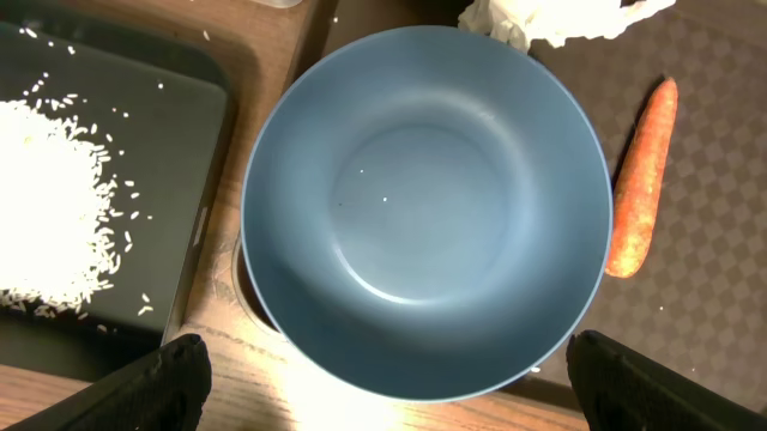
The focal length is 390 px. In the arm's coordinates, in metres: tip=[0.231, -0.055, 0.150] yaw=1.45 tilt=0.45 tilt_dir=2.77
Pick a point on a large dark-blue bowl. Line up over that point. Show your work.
Large dark-blue bowl: pixel (427, 202)
Where the gripper would land: (356, 263)
Error right in the picture ≈ 0.046 m
Error up in the picture ≈ 0.040 m
Picture right, in the arm's axes = (cos(yaw), sin(yaw)) = (cos(1.45), sin(1.45)) = (0.121, 0.993)
Picture up, in the arm's axes = (-sin(yaw), cos(yaw)) = (-0.993, 0.121)
Move = error right · picture right + error up · picture up = 0.046 · (0.121, 0.993) + 0.040 · (-0.993, 0.121) = (-0.034, 0.051) m
Target = tip + move = (0.231, -0.055) + (-0.034, 0.051) = (0.197, -0.004) m
Distance to move = √((-0.034)² + 0.051²) = 0.061 m
Already lined up (within 0.02 m)? 0.061 ≥ 0.02, so no
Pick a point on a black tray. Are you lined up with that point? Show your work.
Black tray: pixel (171, 137)
Where the gripper would land: (356, 263)
Error right in the picture ≈ -0.113 m
Error up in the picture ≈ 0.079 m
Picture right, in the arm's axes = (cos(yaw), sin(yaw)) = (cos(1.45), sin(1.45)) = (0.121, 0.993)
Picture up, in the arm's axes = (-sin(yaw), cos(yaw)) = (-0.993, 0.121)
Move = error right · picture right + error up · picture up = -0.113 · (0.121, 0.993) + 0.079 · (-0.993, 0.121) = (-0.092, -0.103) m
Target = tip + move = (0.231, -0.055) + (-0.092, -0.103) = (0.139, -0.158) m
Distance to move = √((-0.092)² + (-0.103)²) = 0.138 m
Lined up (within 0.02 m)? 0.138 ≥ 0.02, so no
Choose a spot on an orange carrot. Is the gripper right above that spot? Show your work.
Orange carrot: pixel (640, 180)
Where the gripper would land: (356, 263)
Error right in the picture ≈ 0.178 m
Error up in the picture ≈ 0.055 m
Picture right, in the arm's axes = (cos(yaw), sin(yaw)) = (cos(1.45), sin(1.45)) = (0.121, 0.993)
Picture up, in the arm's axes = (-sin(yaw), cos(yaw)) = (-0.993, 0.121)
Move = error right · picture right + error up · picture up = 0.178 · (0.121, 0.993) + 0.055 · (-0.993, 0.121) = (-0.033, 0.183) m
Target = tip + move = (0.231, -0.055) + (-0.033, 0.183) = (0.198, 0.128) m
Distance to move = √((-0.033)² + 0.183²) = 0.186 m
Lined up (within 0.02 m)? 0.186 ≥ 0.02, so no
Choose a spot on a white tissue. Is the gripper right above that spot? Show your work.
White tissue: pixel (520, 22)
Where the gripper would land: (356, 263)
Error right in the picture ≈ 0.098 m
Error up in the picture ≈ 0.150 m
Picture right, in the arm's axes = (cos(yaw), sin(yaw)) = (cos(1.45), sin(1.45)) = (0.121, 0.993)
Picture up, in the arm's axes = (-sin(yaw), cos(yaw)) = (-0.993, 0.121)
Move = error right · picture right + error up · picture up = 0.098 · (0.121, 0.993) + 0.150 · (-0.993, 0.121) = (-0.137, 0.115) m
Target = tip + move = (0.231, -0.055) + (-0.137, 0.115) = (0.094, 0.060) m
Distance to move = √((-0.137)² + 0.115²) = 0.179 m
Lined up (within 0.02 m)? 0.179 ≥ 0.02, so no
